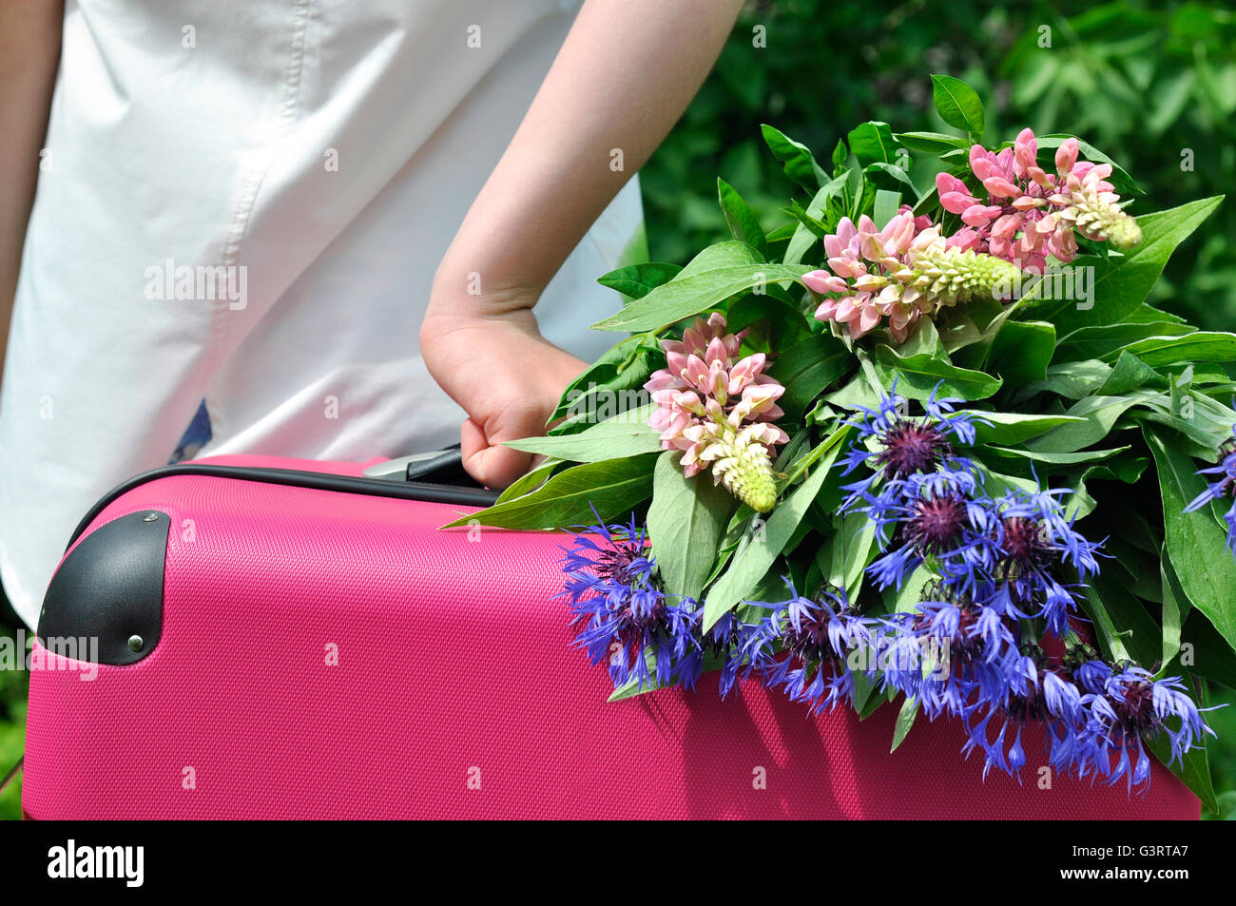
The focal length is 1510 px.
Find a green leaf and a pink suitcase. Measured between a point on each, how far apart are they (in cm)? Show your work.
Green leaf: at (696, 295), depth ≈ 75.7 cm
Pink suitcase: at (420, 683), depth ≈ 78.0 cm
Offset across the image ≈ 24.3 cm
Depth offset = 78.0 - 75.7 = 2.3 cm
Total distance = √(offset across the image² + depth offset²) = √(24.3² + 2.3²) = 24.4 cm
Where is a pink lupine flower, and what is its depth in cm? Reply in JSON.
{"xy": [898, 273], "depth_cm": 73.7}
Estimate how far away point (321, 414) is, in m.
1.036
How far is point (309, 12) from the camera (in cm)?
93.7
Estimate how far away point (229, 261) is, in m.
0.988
